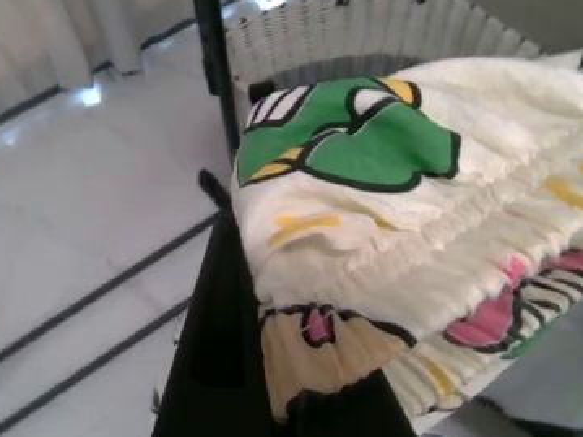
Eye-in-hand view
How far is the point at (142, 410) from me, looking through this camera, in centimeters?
Approx. 98.0 centimeters
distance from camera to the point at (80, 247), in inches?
Approx. 46.6 inches
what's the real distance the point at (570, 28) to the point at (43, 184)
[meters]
Approx. 1.376 meters
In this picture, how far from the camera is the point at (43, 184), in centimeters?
Approx. 128.7 centimeters
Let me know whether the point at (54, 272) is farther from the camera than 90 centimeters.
Yep
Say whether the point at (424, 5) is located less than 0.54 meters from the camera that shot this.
Nope
